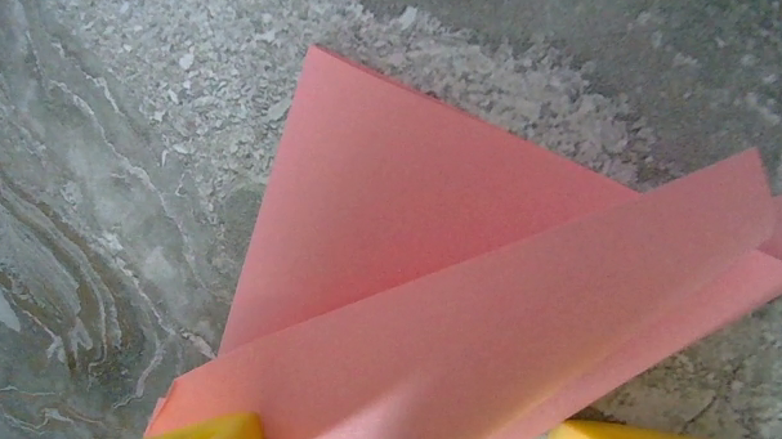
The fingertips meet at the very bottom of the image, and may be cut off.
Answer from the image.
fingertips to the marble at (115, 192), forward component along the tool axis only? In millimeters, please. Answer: Looks like 39 mm.
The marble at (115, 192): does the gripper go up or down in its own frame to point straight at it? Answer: You'd move up.
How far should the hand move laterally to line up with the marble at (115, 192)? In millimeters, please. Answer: Estimate: 69 mm left.
